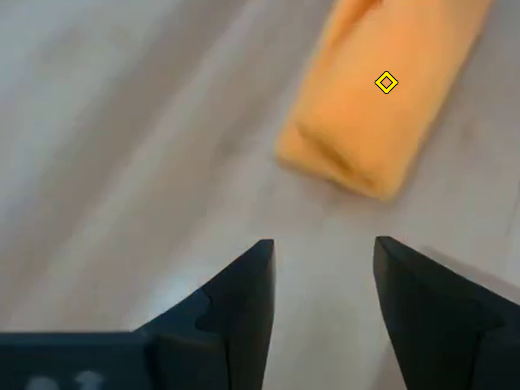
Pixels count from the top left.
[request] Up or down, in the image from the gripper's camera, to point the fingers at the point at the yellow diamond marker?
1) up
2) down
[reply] 1
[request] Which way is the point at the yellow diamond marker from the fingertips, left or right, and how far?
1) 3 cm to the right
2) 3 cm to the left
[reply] 1
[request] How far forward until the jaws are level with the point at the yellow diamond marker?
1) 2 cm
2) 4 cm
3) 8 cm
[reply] 3
